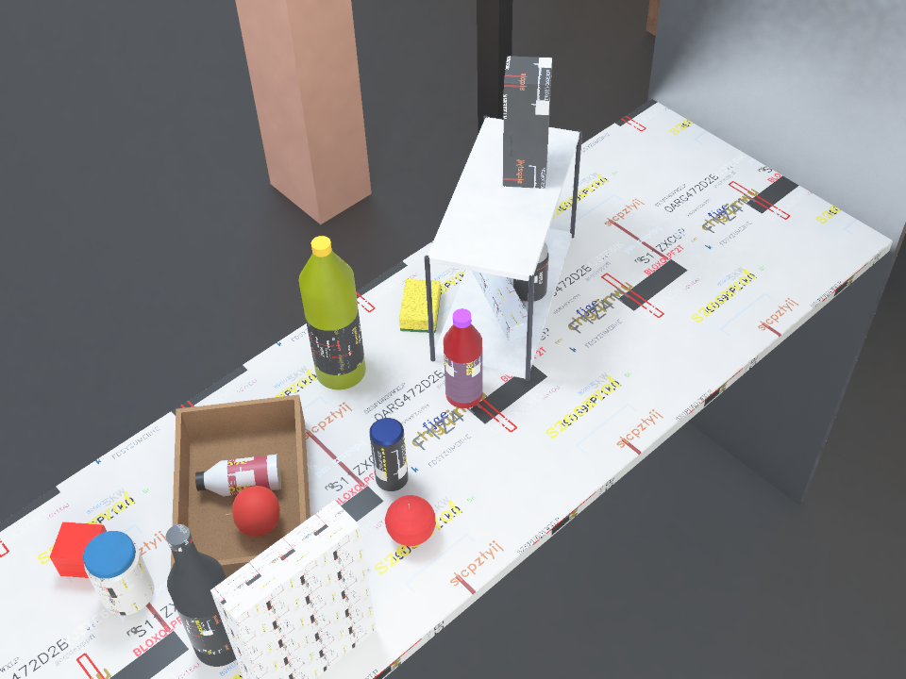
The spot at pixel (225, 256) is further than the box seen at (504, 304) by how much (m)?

approx. 1.46 m

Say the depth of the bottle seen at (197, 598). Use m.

approx. 1.51 m

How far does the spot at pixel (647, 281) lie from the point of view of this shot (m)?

approx. 2.13 m

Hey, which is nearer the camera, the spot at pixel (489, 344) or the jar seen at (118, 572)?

the jar seen at (118, 572)

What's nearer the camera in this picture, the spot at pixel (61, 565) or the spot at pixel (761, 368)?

the spot at pixel (61, 565)

